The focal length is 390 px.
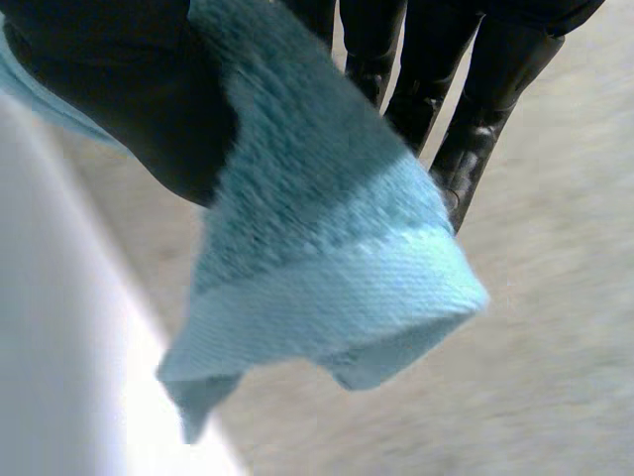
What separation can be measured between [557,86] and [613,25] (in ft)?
0.393

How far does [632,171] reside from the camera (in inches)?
23.65

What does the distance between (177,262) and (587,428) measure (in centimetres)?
75.7

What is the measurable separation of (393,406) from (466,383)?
0.128 metres

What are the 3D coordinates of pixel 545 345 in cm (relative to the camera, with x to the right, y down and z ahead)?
(38.8, 18.5, 64.7)

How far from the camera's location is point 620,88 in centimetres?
57.1

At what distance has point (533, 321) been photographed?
0.639m

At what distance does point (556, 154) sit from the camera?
23.45 inches

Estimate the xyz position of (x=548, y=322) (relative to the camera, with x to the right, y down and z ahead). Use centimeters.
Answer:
(38.9, 14.6, 64.1)

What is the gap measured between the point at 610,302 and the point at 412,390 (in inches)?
14.09

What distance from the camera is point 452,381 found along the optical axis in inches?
25.69

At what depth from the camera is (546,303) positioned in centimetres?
63.6

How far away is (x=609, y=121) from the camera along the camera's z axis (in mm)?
581

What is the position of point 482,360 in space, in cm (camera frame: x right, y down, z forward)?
(28.2, 20.9, 64.6)

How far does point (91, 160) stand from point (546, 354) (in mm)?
790

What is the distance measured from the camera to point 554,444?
0.683 m

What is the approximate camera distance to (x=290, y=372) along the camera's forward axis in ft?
2.058

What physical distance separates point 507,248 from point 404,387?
0.283 m
